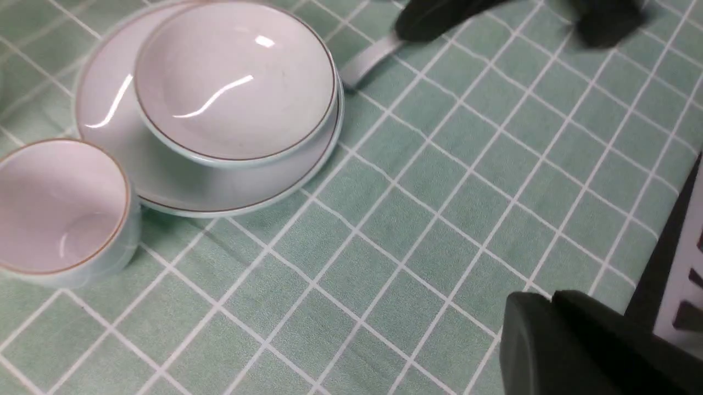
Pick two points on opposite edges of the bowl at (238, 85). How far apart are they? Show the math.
Physical span ≈ 13.0 cm
Edges: (134, 89), (336, 77)
Span in the image = √((336 - 134)² + (89 - 77)²) = 202 px
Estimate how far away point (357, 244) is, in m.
0.34
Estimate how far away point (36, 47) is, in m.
0.36
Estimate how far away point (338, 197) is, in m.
0.35
